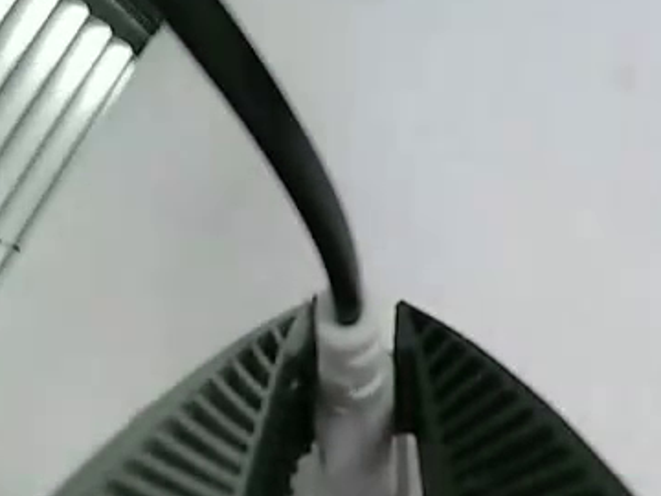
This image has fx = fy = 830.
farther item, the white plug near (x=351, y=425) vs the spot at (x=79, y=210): spot at (x=79, y=210)
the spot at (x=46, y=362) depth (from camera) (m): 0.481
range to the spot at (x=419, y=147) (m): 0.428
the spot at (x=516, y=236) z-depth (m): 0.390
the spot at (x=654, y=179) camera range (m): 0.371
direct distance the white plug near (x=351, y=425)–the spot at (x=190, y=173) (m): 0.380
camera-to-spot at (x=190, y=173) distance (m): 0.485
